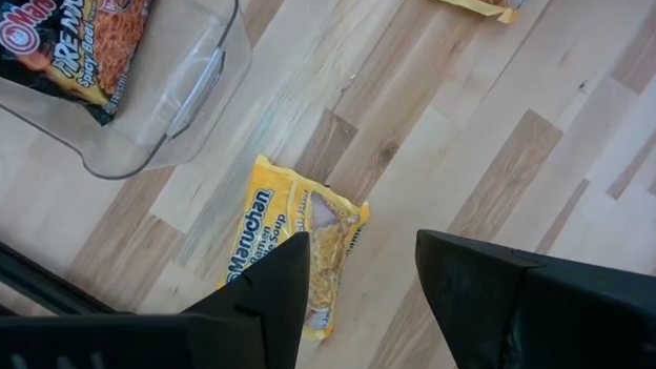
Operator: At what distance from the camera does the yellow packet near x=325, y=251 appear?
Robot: 30.4 cm
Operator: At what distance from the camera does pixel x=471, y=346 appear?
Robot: 7.2 cm
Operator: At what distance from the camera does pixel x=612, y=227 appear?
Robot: 35.1 cm
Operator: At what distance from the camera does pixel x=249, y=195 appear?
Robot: 31.2 cm
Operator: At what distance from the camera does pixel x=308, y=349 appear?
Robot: 34.5 cm
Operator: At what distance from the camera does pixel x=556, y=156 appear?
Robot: 34.6 cm
